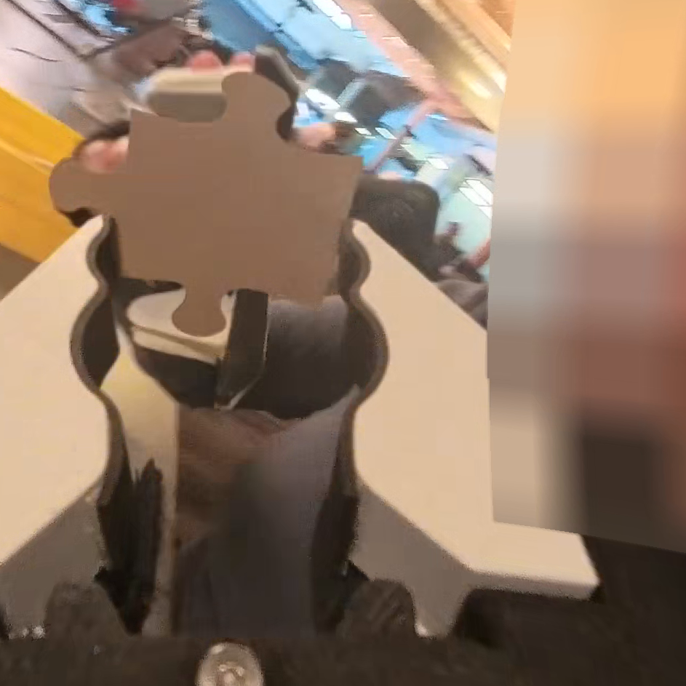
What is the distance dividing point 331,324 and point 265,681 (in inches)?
16.41

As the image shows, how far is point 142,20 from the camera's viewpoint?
7.059ft

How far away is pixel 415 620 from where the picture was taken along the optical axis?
7.1 centimetres

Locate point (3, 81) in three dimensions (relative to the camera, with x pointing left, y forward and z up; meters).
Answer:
(0.632, 0.953, 0.492)

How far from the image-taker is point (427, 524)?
0.072 m

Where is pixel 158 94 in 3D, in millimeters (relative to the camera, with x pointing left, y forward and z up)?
(72, 210, 98)

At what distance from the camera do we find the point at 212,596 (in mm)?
412

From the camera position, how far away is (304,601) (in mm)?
348

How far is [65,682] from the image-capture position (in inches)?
1.96

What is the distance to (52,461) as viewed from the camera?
0.070m

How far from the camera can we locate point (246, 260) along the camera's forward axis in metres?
0.149

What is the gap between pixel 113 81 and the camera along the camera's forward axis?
1657 millimetres

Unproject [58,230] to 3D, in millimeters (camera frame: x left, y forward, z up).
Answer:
(311, 585, 125)
